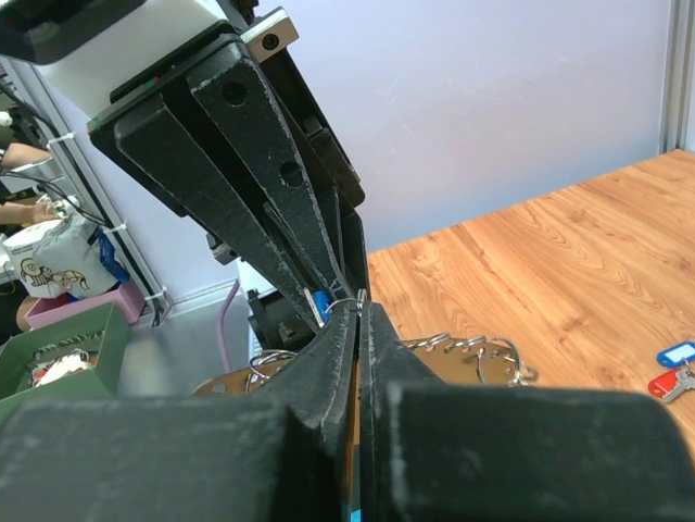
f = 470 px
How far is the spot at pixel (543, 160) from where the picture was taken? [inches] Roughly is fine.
It's about 34 in away.
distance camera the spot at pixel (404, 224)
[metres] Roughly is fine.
The depth is 0.87 m.
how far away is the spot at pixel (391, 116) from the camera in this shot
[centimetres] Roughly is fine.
Somewhere near 77 cm.
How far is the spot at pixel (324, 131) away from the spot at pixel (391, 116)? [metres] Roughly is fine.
It comes to 0.62 m.
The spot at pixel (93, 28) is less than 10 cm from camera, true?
No
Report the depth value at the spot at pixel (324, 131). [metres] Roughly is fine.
Roughly 0.19 m.
